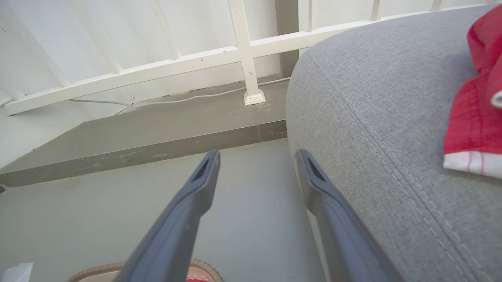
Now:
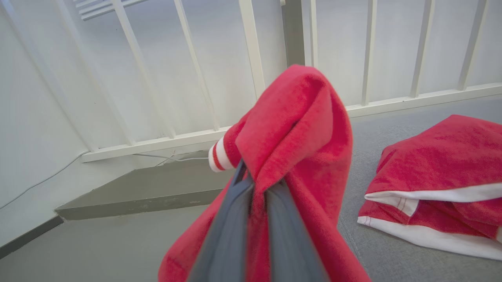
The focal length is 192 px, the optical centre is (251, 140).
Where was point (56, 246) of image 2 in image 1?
out of view
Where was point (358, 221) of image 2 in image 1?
[447, 163]
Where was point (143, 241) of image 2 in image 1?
[98, 205]
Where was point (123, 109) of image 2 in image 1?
[50, 40]
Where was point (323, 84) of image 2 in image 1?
moved
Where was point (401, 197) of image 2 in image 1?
out of view
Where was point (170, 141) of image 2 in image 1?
[115, 78]
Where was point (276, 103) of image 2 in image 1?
moved
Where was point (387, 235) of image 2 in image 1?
out of view
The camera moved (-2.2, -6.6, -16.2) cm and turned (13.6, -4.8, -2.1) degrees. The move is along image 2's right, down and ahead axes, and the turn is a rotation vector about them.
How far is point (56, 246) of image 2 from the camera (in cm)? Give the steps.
Match in image 1: out of view, so can't triangulate
Depth by eye ≈ 74.0 cm
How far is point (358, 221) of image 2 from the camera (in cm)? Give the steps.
Match in image 1: (447, 163)
Lens distortion: too large to triangulate
Depth by eye ≈ 25.2 cm
